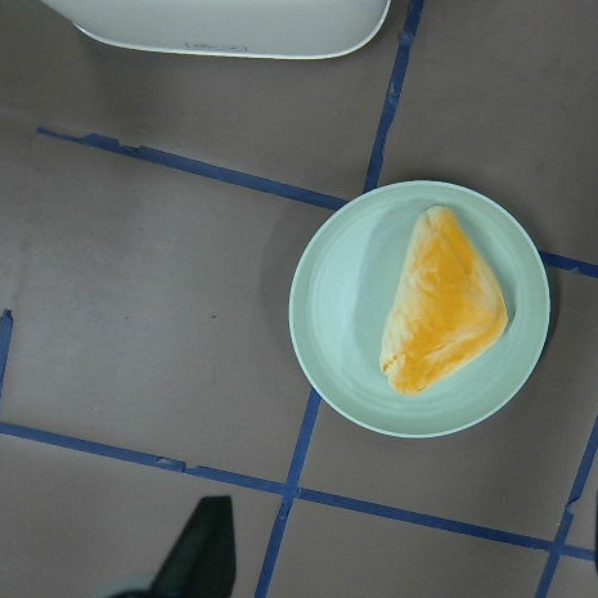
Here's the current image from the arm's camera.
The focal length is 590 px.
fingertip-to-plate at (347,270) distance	31 centimetres
